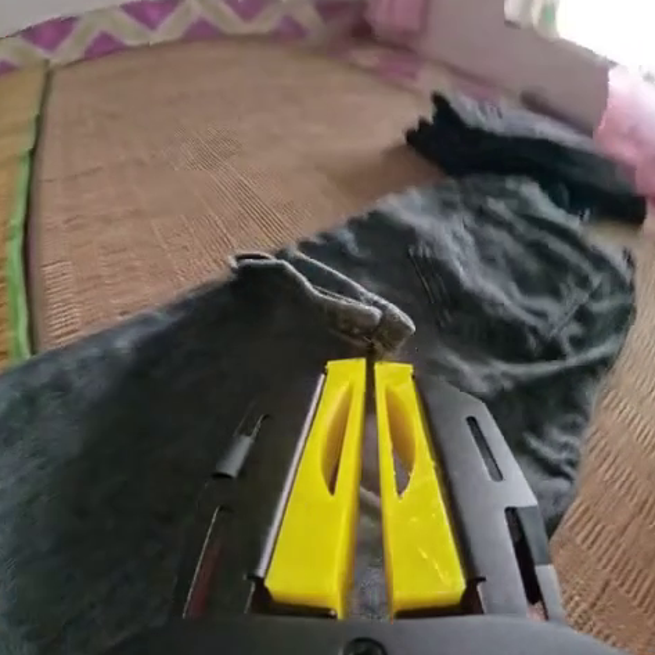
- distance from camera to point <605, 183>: 0.70 m
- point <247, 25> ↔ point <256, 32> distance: 0.08 m
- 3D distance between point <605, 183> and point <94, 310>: 0.97 m
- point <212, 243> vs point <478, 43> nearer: point <212, 243>
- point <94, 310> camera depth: 0.38 m
